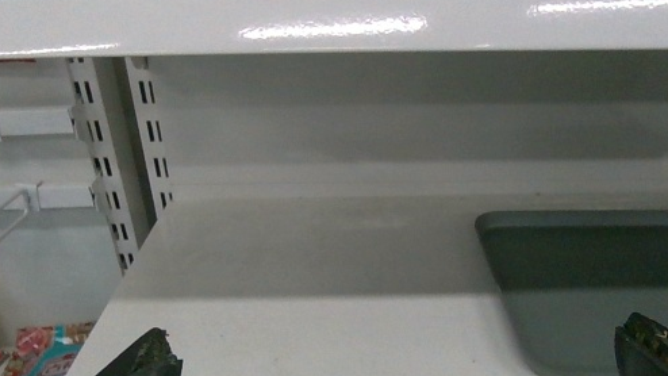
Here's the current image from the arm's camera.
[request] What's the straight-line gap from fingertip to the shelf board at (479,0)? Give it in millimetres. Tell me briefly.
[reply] The shelf board at (479,0) lies roughly 177 mm from the fingertips.
